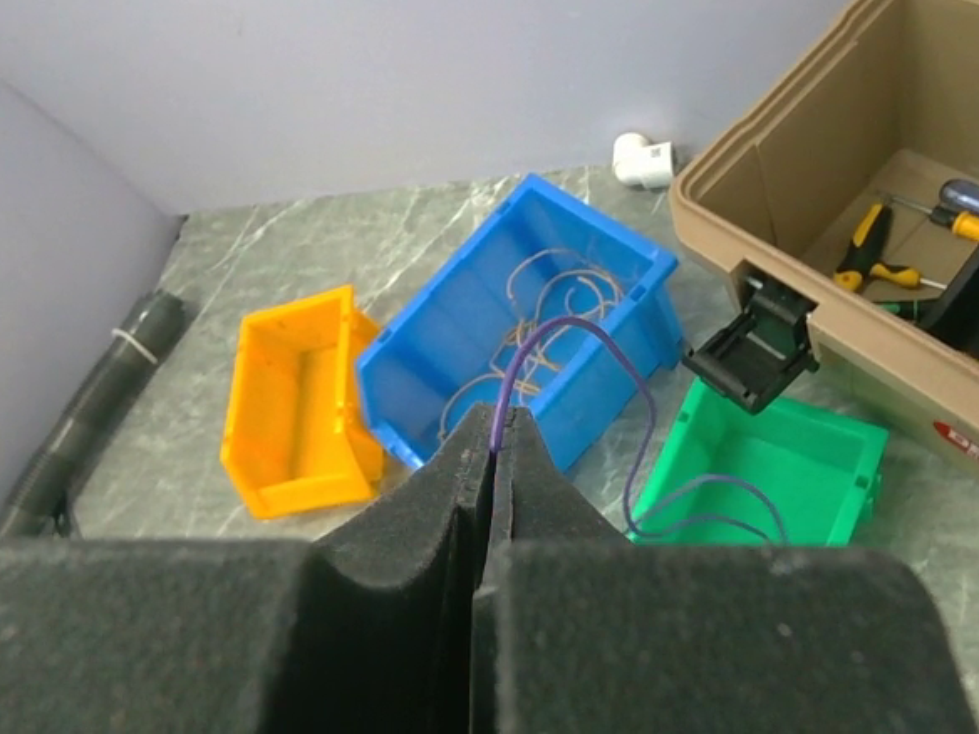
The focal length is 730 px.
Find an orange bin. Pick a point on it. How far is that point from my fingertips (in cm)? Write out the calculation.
Where the fingertips would meet: pixel (499, 420), depth ~ 14.9 cm
Orange bin: pixel (285, 483), depth ~ 60.5 cm
Ahead = object depth - fingertip depth = 60.5 - 14.9 = 45.6 cm
Right of the fingertips ~ -19.6 cm
Down from the fingertips ~ 11.0 cm
Distance = sqrt(ahead**2 + right**2 + down**2) = sqrt(45.6**2 + (-19.6)**2 + 11.0**2) = 50.8 cm
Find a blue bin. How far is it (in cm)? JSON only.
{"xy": [527, 257], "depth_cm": 60.2}
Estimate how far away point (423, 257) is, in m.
0.73
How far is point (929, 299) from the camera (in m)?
0.51
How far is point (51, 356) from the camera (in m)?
0.81
